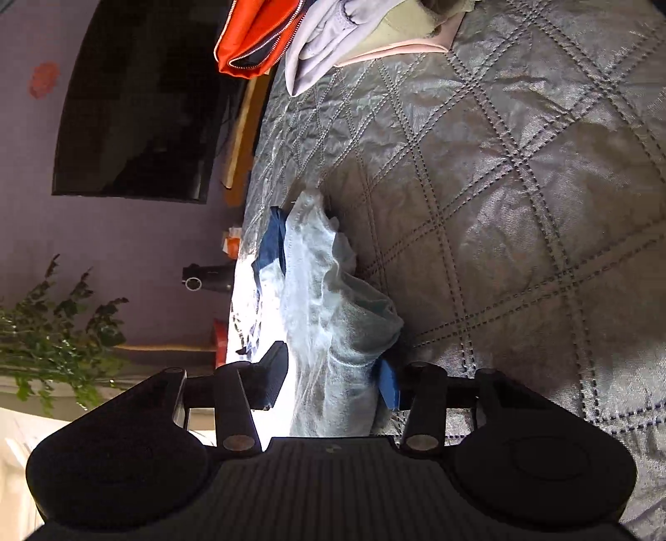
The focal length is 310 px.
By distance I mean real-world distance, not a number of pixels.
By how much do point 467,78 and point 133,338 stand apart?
1.401m

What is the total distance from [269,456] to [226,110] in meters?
1.135

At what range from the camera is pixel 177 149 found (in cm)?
91.6

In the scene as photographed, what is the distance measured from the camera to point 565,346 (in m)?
0.078

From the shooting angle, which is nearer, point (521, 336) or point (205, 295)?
point (521, 336)

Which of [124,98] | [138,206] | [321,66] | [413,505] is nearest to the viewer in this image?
[413,505]

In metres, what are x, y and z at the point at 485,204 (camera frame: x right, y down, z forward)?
(0.061, -0.030, 0.111)

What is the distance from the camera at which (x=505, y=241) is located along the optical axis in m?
0.102

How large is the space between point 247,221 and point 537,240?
1.544 feet

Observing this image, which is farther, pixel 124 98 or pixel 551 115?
pixel 124 98

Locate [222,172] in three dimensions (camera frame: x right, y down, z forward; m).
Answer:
(-0.393, -0.391, 1.036)

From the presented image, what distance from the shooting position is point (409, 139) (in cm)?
15.4

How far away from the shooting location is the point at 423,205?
14.5 cm

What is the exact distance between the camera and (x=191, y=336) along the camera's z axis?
4.077ft

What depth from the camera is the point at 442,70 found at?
128mm

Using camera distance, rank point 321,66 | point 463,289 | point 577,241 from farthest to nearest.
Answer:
1. point 321,66
2. point 463,289
3. point 577,241

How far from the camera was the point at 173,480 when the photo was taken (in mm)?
42

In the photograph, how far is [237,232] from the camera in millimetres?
1120

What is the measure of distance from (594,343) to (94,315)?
4.653 feet

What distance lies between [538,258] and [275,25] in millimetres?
161

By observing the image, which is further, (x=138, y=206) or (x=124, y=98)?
(x=138, y=206)

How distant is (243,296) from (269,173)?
0.691 feet

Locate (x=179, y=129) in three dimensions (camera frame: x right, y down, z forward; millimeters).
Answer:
(-520, -517, 890)
